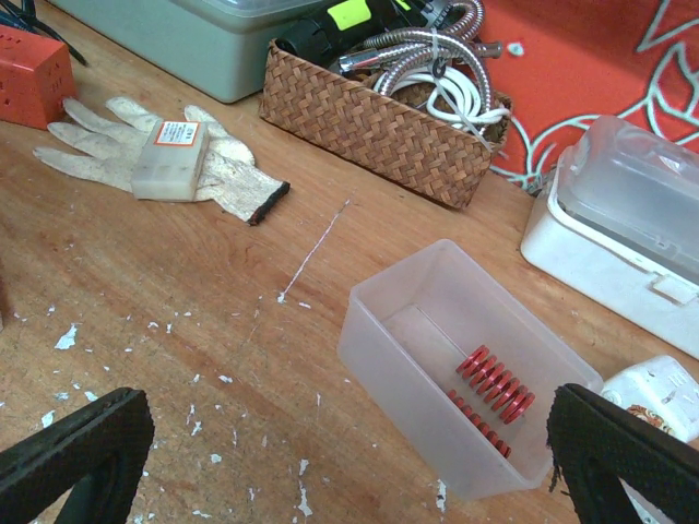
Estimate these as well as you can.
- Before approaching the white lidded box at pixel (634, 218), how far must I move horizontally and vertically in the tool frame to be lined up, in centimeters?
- Right: 25.2 cm and down: 6.4 cm
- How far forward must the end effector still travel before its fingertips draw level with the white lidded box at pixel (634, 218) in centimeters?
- 28.7 cm
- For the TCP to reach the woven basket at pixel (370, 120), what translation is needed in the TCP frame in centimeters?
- Right: 1.7 cm, up: 0.4 cm and forward: 38.1 cm
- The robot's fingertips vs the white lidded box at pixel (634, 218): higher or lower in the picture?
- Lower
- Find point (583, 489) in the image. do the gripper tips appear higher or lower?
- Higher
